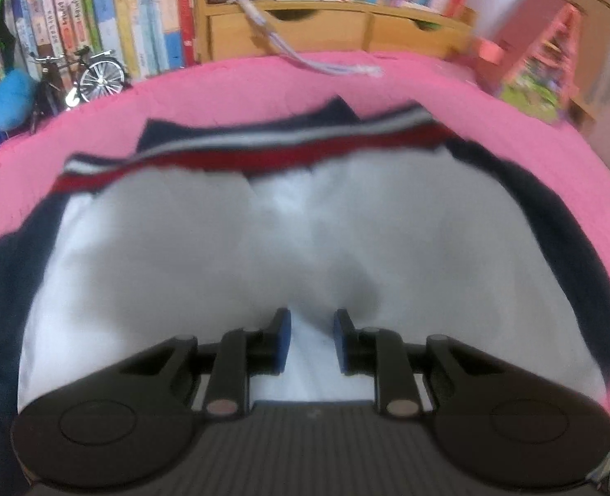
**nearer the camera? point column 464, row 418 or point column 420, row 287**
Point column 464, row 418

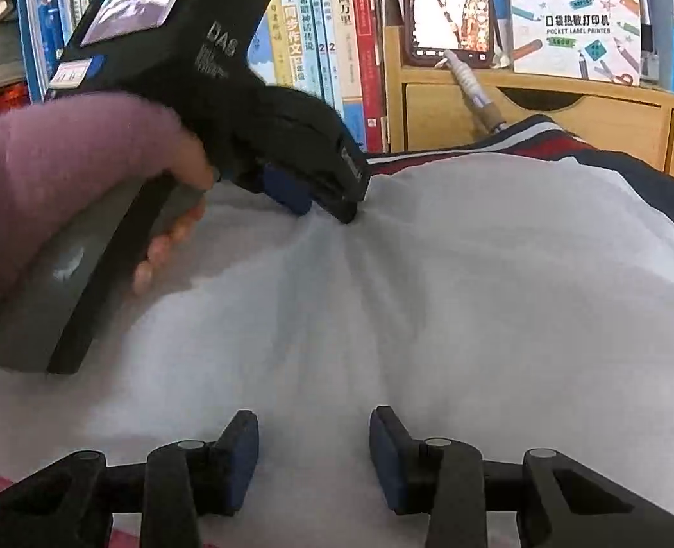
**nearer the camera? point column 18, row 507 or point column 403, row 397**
Point column 18, row 507

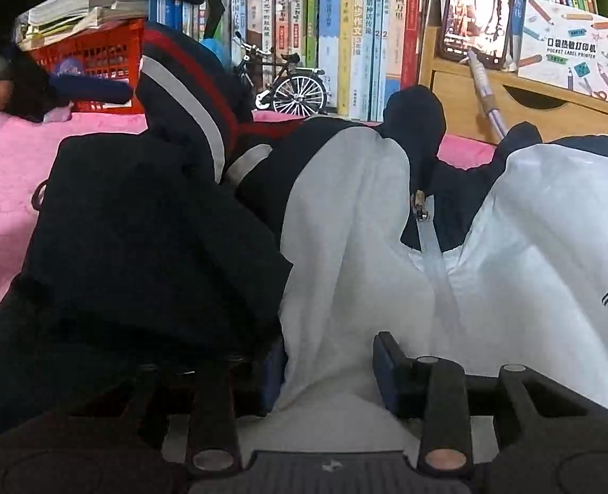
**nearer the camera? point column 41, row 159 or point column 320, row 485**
Point column 320, row 485

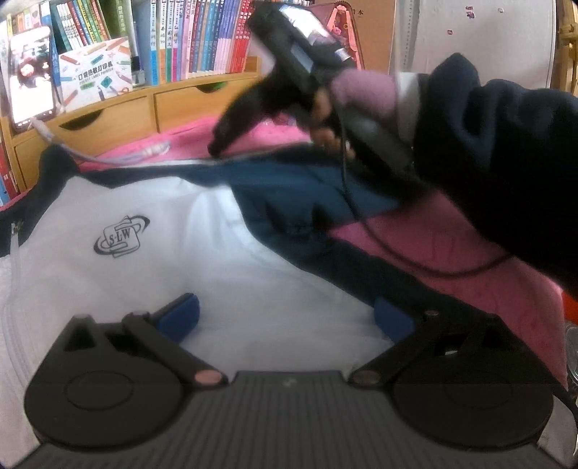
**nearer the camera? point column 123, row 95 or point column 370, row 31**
Point column 123, row 95

